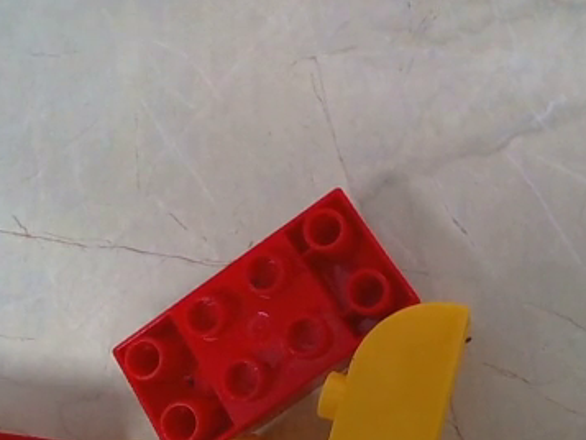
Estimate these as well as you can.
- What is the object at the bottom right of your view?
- A yellow plastic piece with a curved edge
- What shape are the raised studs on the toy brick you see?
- Round, hollow cylinders
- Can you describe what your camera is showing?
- A red toy brick and a yellow plastic piece with a curved edge are on a pale, marble-like surface with thin dark lines, and a bit of something red shows at the bottom left.
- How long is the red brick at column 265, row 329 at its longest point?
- Somewhere around 6.2 cm.
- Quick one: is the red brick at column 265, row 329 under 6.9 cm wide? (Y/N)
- Y.
